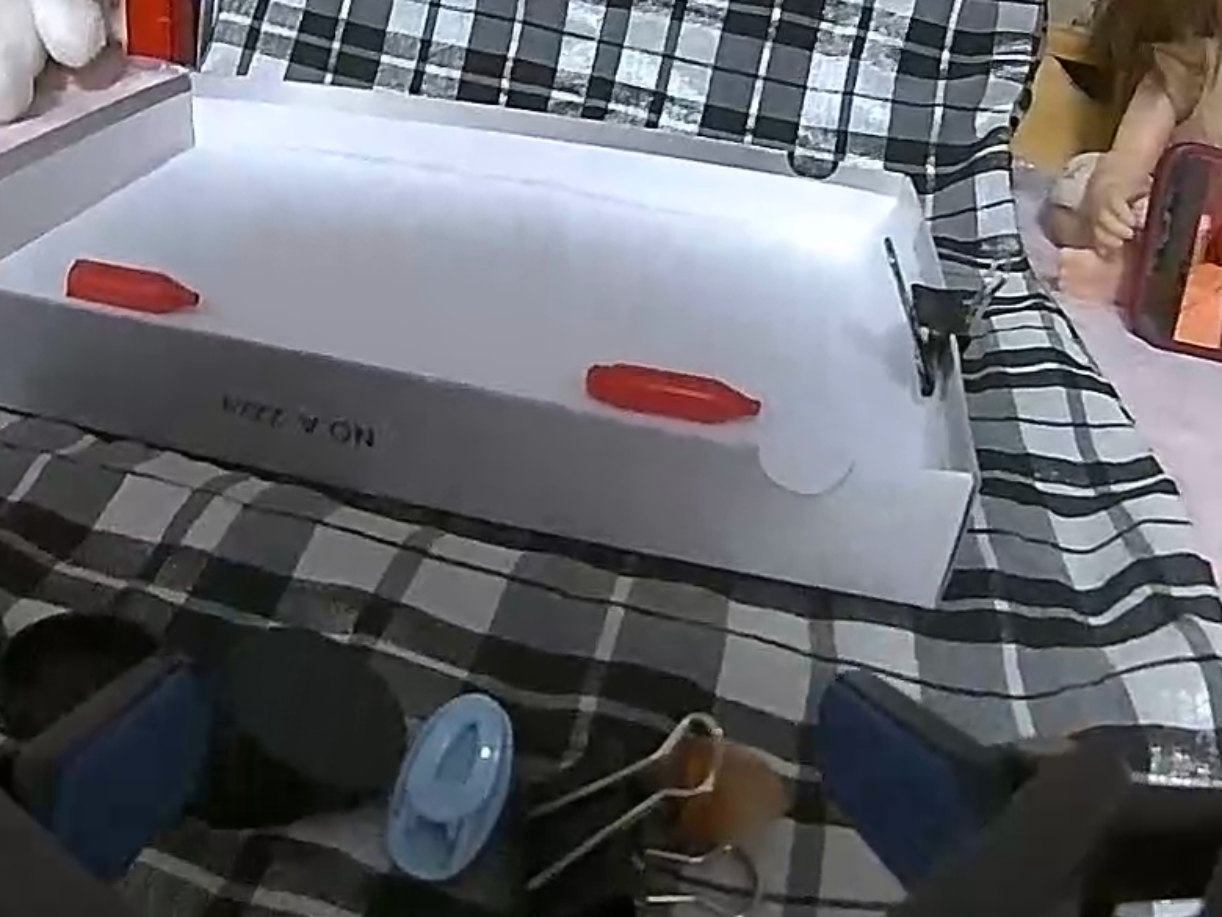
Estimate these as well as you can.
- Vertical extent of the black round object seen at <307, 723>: 0.6 inches
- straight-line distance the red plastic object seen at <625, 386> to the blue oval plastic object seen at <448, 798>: 5.9 inches
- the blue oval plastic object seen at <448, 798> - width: 0.7 inches
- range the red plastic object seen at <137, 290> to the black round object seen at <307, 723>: 7.5 inches
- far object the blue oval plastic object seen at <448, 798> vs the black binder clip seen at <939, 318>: The black binder clip
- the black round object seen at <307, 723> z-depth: 7.4 inches
